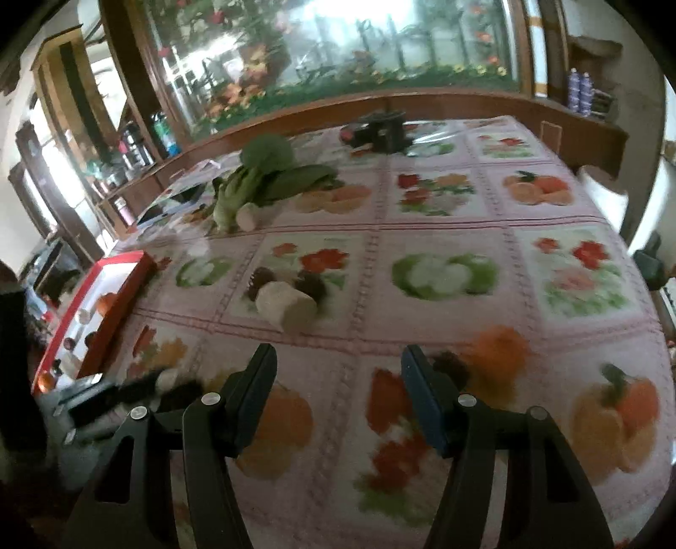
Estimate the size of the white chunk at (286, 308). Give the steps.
True size: about 4.3 cm
Edges: (259, 292), (311, 323)
Apparent size = sqrt((311 - 259)^2 + (323 - 292)^2) = 61 px
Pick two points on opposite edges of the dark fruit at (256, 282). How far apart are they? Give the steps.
True size: about 2.8 cm
Edges: (246, 294), (270, 269)
Apparent size = sqrt((270 - 246)^2 + (294 - 269)^2) = 35 px
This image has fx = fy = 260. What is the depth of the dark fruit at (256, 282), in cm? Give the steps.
Depth = focal length * true size / apparent size = 260 * 2.8 / 35 = 20.8 cm
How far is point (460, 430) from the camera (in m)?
0.063
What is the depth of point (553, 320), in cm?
12.7
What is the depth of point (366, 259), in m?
0.211
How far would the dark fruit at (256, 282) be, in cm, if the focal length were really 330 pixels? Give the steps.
Depth = focal length * true size / apparent size = 330 * 2.8 / 35 = 26.4 cm
